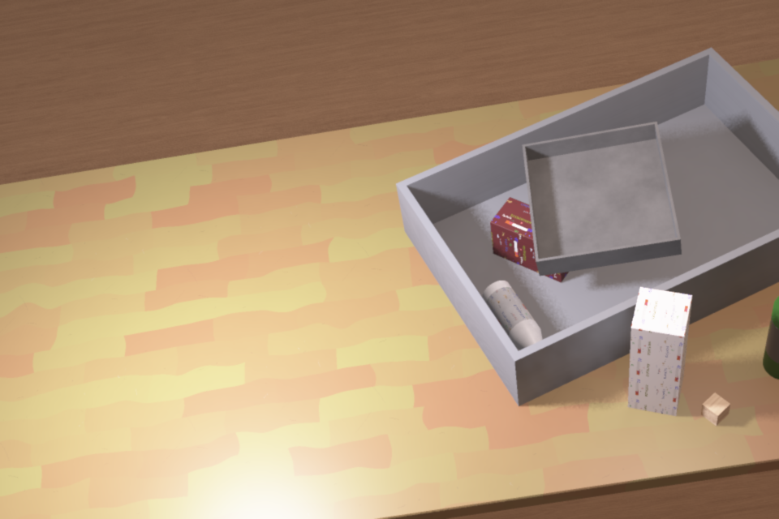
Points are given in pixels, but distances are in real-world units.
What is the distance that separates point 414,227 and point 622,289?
13.69 inches

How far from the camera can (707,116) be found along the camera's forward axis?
2110 mm

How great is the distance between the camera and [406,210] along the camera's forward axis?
1956 millimetres

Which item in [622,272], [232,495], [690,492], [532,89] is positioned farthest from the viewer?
[532,89]

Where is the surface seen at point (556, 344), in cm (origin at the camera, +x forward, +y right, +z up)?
(171.4, 23.8, -12.1)

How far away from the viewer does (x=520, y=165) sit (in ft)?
6.652

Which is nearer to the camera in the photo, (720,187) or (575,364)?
(575,364)

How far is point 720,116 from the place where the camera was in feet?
6.861

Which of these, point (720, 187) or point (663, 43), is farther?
point (663, 43)

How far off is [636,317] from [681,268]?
32.3cm

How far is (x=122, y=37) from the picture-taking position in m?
3.719

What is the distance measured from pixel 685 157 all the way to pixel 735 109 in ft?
0.377

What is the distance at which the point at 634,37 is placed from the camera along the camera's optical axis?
3.417 meters

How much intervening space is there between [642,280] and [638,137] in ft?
0.758

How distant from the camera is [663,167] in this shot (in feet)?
6.070

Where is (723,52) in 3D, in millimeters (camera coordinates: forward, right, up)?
(3332, 928, 576)

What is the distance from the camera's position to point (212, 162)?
2202mm
